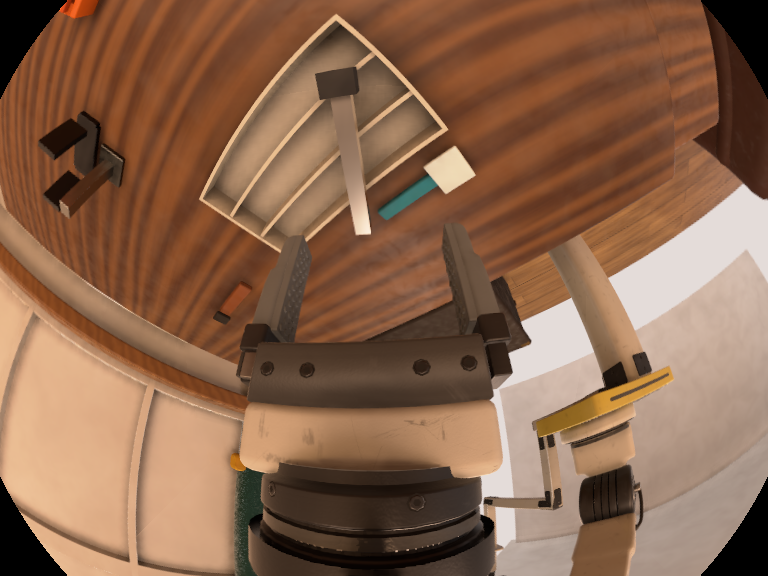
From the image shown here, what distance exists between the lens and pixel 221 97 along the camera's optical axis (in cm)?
17.6

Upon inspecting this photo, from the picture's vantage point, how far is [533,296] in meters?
1.735

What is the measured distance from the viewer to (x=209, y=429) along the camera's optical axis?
736mm

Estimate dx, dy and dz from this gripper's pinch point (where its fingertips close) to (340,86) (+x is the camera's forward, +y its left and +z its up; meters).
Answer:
(0.018, 0.027, 0.122)

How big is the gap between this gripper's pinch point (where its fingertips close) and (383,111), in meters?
0.138

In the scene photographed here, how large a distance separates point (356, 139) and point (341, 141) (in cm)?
1.3

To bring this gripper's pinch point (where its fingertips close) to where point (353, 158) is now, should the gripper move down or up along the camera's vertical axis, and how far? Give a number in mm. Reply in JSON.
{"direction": "up", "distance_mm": 88}

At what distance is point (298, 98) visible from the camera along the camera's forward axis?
189 mm

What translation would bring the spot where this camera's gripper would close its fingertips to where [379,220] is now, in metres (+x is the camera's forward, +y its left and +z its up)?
(0.189, 0.001, 0.061)

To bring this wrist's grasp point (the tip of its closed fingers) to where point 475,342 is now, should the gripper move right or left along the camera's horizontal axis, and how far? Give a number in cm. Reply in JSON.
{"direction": "right", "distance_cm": 3.1}

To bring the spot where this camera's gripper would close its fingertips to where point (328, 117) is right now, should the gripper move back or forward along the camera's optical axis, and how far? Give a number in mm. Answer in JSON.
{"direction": "forward", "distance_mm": 79}

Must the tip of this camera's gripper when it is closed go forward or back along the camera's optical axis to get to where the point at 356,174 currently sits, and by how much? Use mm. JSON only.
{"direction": "forward", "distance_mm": 87}

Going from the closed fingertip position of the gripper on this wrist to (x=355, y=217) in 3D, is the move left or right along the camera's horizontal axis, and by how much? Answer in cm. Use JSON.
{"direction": "left", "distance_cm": 2.4}

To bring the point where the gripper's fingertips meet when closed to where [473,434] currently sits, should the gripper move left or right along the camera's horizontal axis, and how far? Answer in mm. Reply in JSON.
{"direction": "right", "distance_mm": 26}

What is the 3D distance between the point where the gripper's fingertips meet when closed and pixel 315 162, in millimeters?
174

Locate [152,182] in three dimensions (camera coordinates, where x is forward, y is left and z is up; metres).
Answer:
(0.234, 0.322, 0.147)

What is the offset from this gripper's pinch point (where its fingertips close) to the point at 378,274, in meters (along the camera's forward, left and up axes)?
(0.268, 0.003, -0.003)

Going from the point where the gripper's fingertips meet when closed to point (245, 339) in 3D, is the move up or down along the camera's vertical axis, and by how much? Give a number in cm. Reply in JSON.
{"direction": "down", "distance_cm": 4.3}

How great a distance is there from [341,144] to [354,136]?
1.3 cm

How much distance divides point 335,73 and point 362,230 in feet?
0.519
